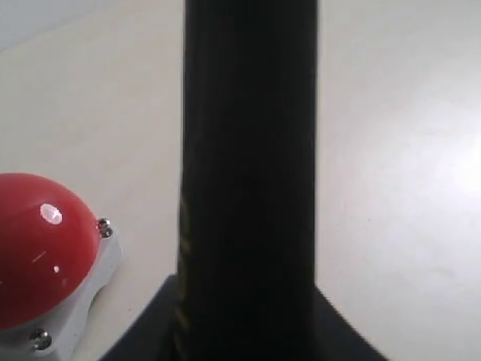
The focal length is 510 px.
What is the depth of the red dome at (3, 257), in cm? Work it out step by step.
True span ~ 7.3 cm
Edges: (3, 174), (3, 329)
Apparent span = 329 - 174 = 155 px
Distance = focal length * true span / apparent span = 510 * 7.3 / 155 = 24.0 cm
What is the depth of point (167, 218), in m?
0.340
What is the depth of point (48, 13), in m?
0.534
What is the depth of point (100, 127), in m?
0.409
